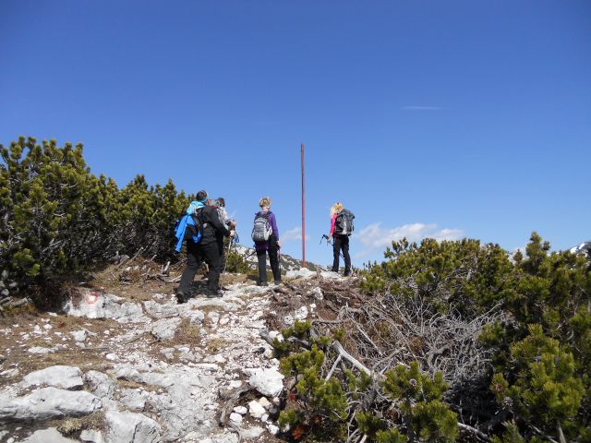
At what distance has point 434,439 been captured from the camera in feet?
9.70

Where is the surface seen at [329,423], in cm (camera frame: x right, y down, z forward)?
(36, 217, 397)

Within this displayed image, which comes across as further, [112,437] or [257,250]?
[257,250]

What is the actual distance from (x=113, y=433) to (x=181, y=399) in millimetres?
809

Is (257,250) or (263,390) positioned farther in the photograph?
(257,250)

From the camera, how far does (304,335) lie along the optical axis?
4.45 meters

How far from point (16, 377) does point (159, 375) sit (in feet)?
4.65

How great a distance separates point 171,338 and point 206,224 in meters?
2.49

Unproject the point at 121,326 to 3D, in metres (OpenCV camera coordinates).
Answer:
(-2.87, 1.73, 6.09)

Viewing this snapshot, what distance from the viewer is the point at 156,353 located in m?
5.06

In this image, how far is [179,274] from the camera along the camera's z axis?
929 centimetres

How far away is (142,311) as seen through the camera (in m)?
6.71

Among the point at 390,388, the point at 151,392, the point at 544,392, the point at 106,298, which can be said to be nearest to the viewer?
the point at 544,392

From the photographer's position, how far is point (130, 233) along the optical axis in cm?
919

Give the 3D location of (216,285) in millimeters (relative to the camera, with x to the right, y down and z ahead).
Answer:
(-1621, 1318, 7574)

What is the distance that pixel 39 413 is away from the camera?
339cm

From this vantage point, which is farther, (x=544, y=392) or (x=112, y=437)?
(x=112, y=437)

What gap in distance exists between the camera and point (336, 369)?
14.2 ft

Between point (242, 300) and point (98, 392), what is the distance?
11.8ft

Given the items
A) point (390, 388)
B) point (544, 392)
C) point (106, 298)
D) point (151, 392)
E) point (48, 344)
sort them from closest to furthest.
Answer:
point (544, 392) < point (390, 388) < point (151, 392) < point (48, 344) < point (106, 298)

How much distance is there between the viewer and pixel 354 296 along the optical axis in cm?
664

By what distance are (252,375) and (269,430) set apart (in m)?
0.78

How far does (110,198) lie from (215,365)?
4808 mm
